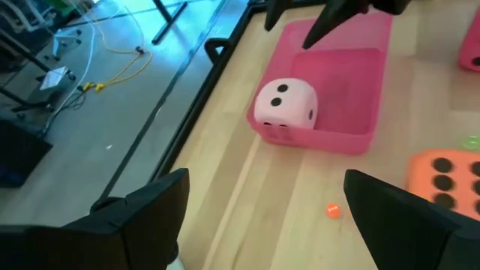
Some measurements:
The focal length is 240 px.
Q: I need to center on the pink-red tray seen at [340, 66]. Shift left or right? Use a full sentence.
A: With respect to the fingers, the pink-red tray seen at [340, 66] is located on the right.
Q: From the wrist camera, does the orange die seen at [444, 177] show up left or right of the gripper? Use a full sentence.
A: To reach the orange die seen at [444, 177], the hand has to go right.
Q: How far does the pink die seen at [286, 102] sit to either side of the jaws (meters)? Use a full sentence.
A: The horizontal offset in the image from the tool tip to the pink die seen at [286, 102] is 0.052 metres to the right.
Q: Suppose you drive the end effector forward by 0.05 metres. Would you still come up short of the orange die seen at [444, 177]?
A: Yes.
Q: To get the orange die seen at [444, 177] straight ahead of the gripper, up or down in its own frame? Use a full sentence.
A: In the tool frame, the vertical direction toward the orange die seen at [444, 177] is down.
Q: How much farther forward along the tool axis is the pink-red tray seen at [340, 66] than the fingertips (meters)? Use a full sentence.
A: Counting only the direction the gripper points, the pink-red tray seen at [340, 66] is ahead of the jaw tips by 0.376 metres.
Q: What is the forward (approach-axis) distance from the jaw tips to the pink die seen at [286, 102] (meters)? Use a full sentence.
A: Ignoring sideways offset, the pink die seen at [286, 102] is ahead of the fingertips along the gripper's pointing direction by 0.248 metres.
